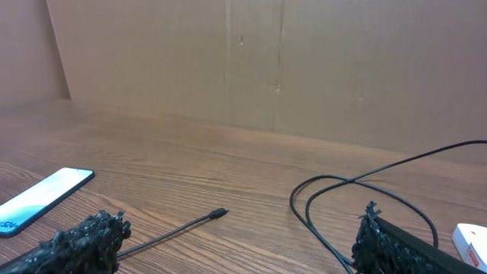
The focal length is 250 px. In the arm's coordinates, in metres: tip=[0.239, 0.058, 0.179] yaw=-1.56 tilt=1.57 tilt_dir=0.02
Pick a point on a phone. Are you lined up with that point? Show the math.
Phone: pixel (34, 202)
Where the gripper would land if lowered straight down: below the image
Gap right in the image ≈ -0.325 m
Gap up in the image ≈ 0.231 m
Image right, in the arm's axes = (cos(yaw), sin(yaw)) = (cos(-1.56), sin(-1.56)) = (0.011, -1.000)
Image up, in the arm's axes = (-sin(yaw), cos(yaw)) = (1.000, 0.011)
Move = gap right × image right + gap up × image up = -0.325 × (0.011, -1.000) + 0.231 × (1.000, 0.011) = (0.227, 0.328) m
New position = tip + move = (0.239, 0.058) + (0.227, 0.328) = (0.466, 0.386) m
Length of the move = √(0.227² + 0.328²) = 0.399 m
Lined up (within 0.02 m)? 0.399 ≥ 0.02, so no
